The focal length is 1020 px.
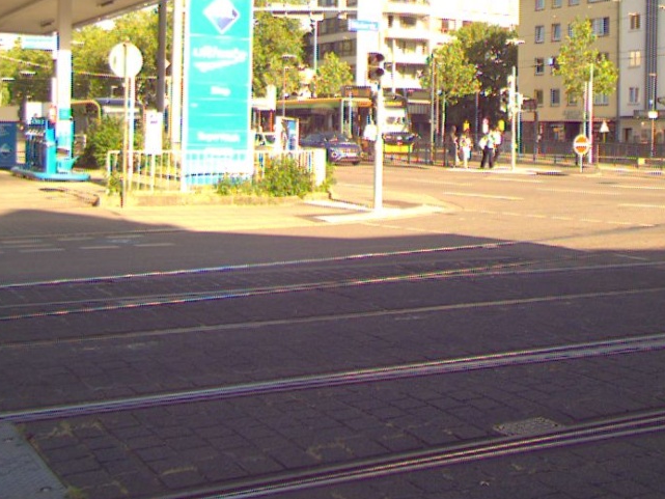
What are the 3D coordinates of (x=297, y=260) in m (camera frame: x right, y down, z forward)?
(-0.35, 0.10, 10.24)

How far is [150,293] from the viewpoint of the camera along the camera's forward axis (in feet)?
27.1

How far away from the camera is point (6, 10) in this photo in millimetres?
32776

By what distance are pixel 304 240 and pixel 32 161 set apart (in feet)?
53.4

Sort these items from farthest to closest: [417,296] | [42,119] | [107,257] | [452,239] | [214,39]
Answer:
[42,119], [214,39], [452,239], [107,257], [417,296]

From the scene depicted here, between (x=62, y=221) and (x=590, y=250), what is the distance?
25.4ft

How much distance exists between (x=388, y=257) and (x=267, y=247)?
5.21ft

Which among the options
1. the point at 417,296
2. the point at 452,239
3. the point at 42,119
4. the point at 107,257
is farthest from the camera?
the point at 42,119

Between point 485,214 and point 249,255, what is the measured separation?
22.5ft

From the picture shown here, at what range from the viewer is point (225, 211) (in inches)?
661

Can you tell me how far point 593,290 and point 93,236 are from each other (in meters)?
7.14

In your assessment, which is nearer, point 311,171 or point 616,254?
point 616,254

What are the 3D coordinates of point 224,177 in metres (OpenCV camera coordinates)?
(-2.01, -1.30, 19.01)

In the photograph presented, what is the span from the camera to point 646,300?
812 cm

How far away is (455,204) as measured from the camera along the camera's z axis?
19.2m

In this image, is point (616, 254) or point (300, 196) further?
point (300, 196)

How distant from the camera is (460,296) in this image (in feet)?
27.7

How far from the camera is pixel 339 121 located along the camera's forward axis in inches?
2080

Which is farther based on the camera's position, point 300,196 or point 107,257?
point 300,196

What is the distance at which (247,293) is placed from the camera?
834 cm

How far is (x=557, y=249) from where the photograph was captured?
1167 centimetres

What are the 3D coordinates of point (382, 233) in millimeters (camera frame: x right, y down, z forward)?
(644, -205, 13277)

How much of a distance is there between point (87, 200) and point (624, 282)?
10787 mm
